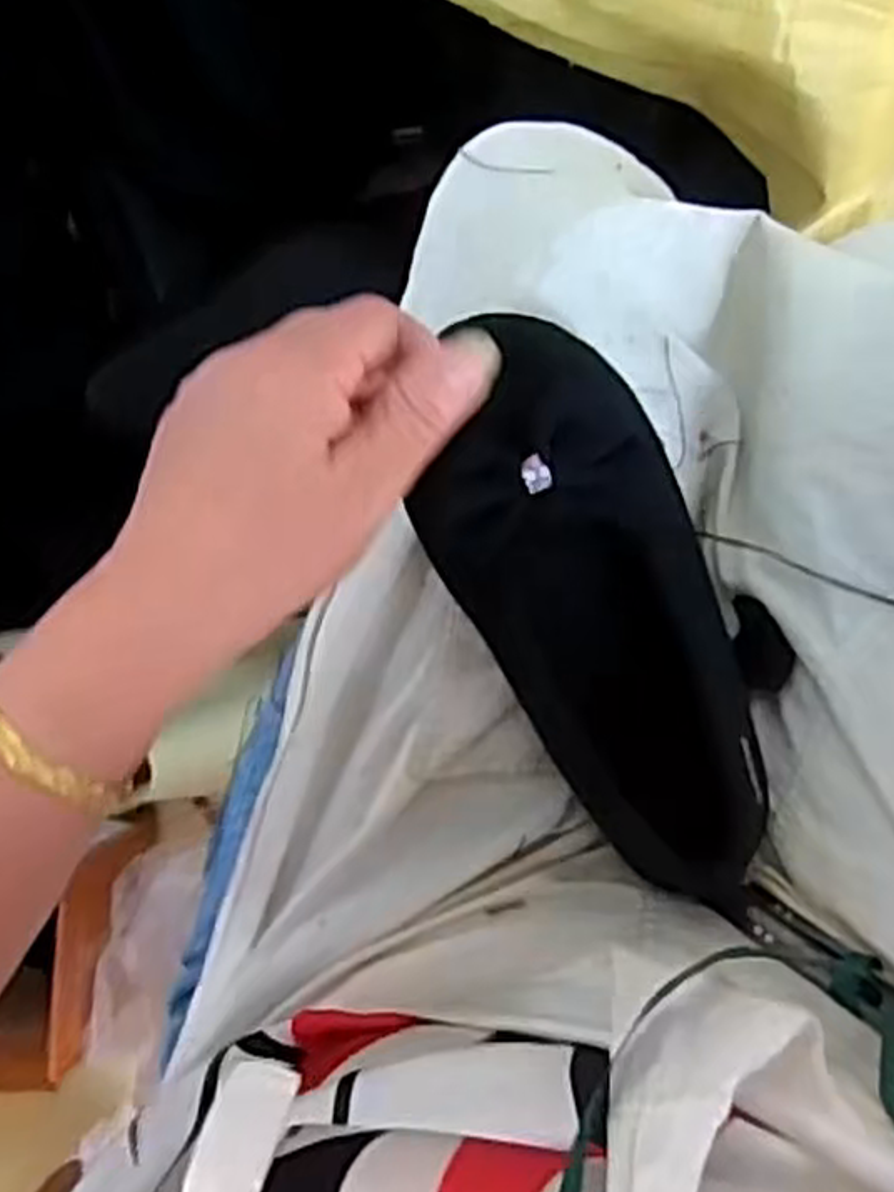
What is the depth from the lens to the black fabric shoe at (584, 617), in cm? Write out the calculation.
Edges: (449, 332), (746, 872)
True span parallel to the image plane ≈ 22.4 cm
Span in the image = sqrt((746 - 449)^2 + (872 - 332)^2) = 616 px
Focal length ≈ 1100 px
Depth = focal length * true span / span in the image = 1100 * 22.4 / 616 = 40.0 cm
